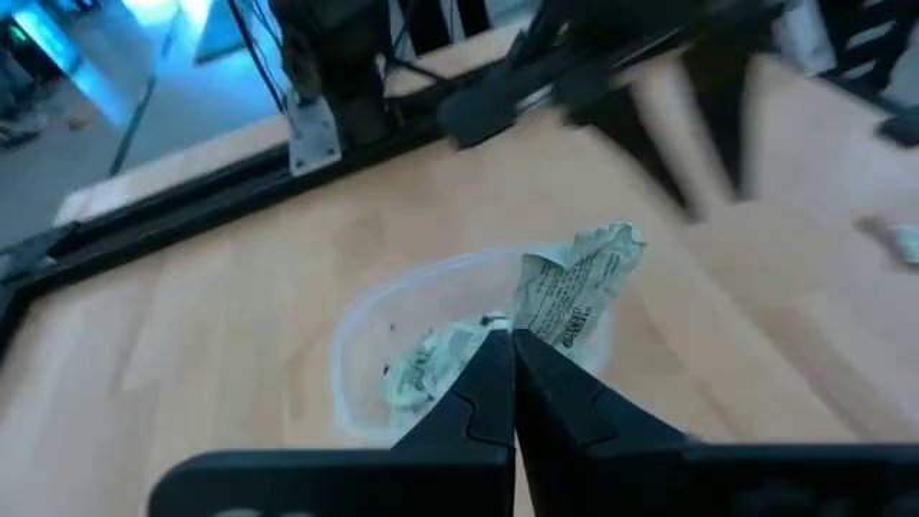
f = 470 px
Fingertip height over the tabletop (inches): 6
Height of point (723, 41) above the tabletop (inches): 6
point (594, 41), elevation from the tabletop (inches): 6
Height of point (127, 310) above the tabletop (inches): 0
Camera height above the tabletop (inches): 10
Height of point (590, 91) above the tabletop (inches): 6
